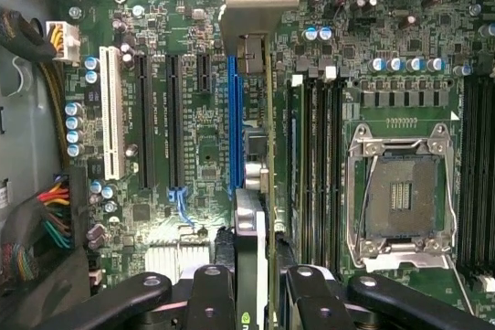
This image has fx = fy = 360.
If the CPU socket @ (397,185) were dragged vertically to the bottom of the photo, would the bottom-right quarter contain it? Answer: Yes
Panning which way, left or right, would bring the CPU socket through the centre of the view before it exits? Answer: Right
